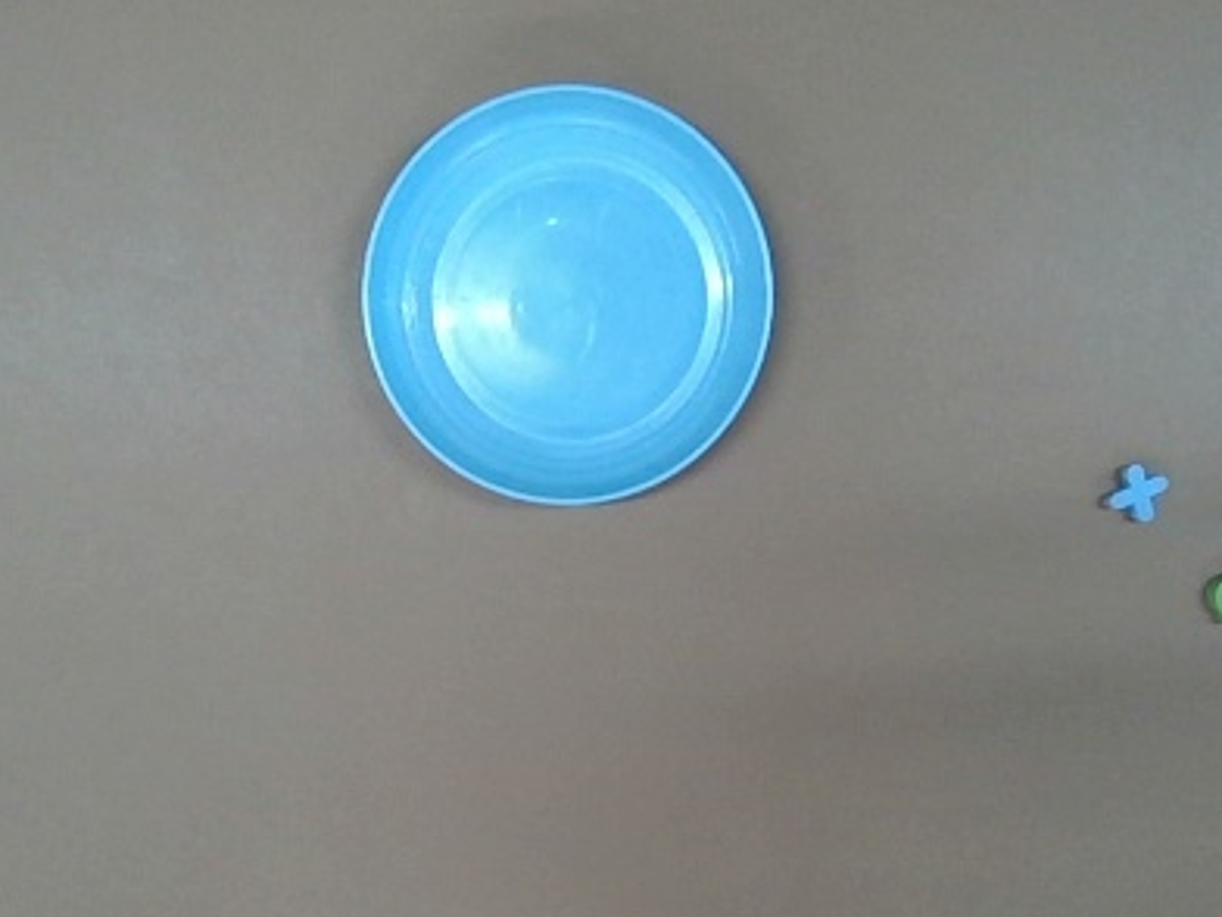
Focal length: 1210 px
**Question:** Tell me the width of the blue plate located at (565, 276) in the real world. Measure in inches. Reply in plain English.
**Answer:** The span of the blue plate located at (565, 276) from edge to edge is 7.8 inches.

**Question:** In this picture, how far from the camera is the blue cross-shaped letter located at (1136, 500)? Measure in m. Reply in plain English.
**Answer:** The distance from the camera to the blue cross-shaped letter located at (1136, 500) is 0.616 meters.

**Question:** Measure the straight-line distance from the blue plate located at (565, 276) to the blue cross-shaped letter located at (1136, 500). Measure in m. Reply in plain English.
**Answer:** The distance separating the blue plate located at (565, 276) and the blue cross-shaped letter located at (1136, 500) is roughly 0.312 meters.

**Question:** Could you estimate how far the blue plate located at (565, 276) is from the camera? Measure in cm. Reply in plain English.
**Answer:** Measured from the camera, the blue plate located at (565, 276) is 60.2 centimeters away.

